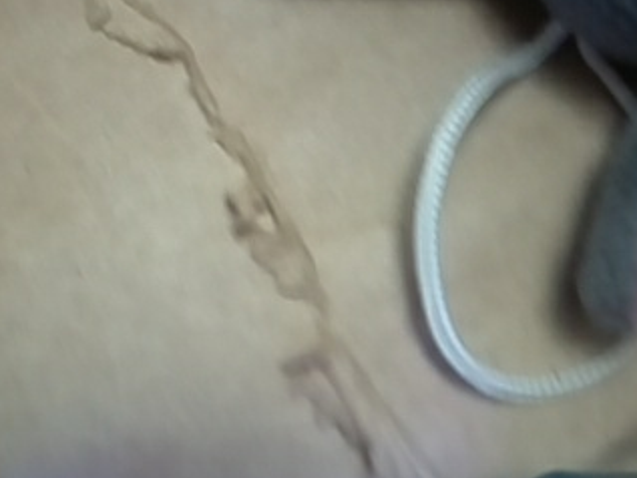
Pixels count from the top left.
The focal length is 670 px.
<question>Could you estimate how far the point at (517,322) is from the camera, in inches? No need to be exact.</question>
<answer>3 in</answer>
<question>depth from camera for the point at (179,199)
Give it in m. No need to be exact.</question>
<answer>0.07 m</answer>
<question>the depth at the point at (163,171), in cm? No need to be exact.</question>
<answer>7 cm</answer>
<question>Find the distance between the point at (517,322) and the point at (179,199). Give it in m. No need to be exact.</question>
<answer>0.04 m</answer>
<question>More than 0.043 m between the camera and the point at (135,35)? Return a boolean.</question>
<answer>true</answer>
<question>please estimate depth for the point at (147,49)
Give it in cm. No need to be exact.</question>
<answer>7 cm</answer>
